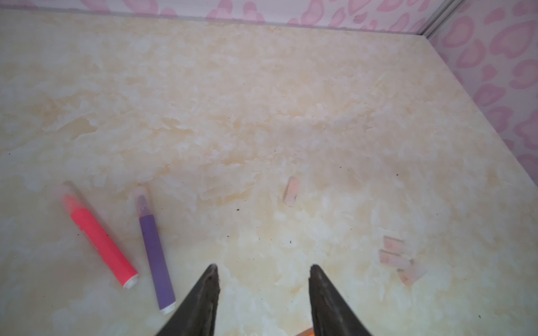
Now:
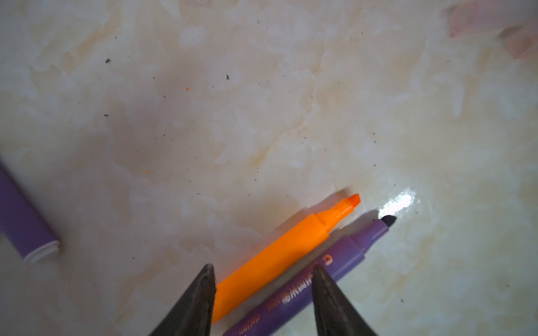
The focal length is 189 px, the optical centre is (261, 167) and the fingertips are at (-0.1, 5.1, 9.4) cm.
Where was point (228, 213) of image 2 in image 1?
[274, 317]
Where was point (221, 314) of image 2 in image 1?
out of view
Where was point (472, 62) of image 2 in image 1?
[387, 277]
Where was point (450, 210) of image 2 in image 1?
out of view
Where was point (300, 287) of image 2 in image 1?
out of view
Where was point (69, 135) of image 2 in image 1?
[204, 239]
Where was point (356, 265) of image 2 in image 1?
out of view
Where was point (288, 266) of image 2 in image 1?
out of view
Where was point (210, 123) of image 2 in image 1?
[277, 261]
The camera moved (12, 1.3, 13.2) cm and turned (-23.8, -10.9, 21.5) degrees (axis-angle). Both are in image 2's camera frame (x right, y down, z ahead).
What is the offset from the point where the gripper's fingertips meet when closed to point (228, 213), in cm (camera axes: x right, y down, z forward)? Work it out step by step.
Same point in image 1: (274, 317)
Lens distortion: small
Corrected for the turn = (274, 317) rotated by (23.8, 10.9, -21.5) degrees = (339, 204)
Shift in x = 339 - 228 = 111 px
Pixels from centre = 339 - 261 = 78 px
Depth = (focal length × move right - pixels from centre × move ahead) / shift = (189 × 12 - 78 × 13.2) / 111 = (2268 - 1029.6) / 111 = 1238.4 / 111 = 11.2 cm
Right of the camera = (x - centre x) × depth / focal length = (228 - 261) × 11.2 / 189 = -2.0 cm
Down from the camera = (y - centre y) × depth / focal length = (213 - 167) × 11.2 / 189 = 2.7 cm
Offset = (right, down, depth) - fingertips = (-2.0, 2.7, 11.2) - (-0.1, 5.1, 9.4) = (-1.9, -2.4, 1.8) cm
Is that point where the fingertips would close? no
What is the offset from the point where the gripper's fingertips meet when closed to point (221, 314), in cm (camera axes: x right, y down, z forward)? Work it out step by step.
Same point in image 1: out of view, so can't triangulate
Estimated depth ≈ 11.0 cm
Right of the camera ≈ -2.4 cm
Down from the camera ≈ 8.0 cm
Offset = (right, down, depth) - fingertips = (-2.4, 8.0, 11.0) - (-0.1, 5.1, 9.4) = (-2.3, 2.9, 1.6) cm
Is that point where the fingertips would close? no
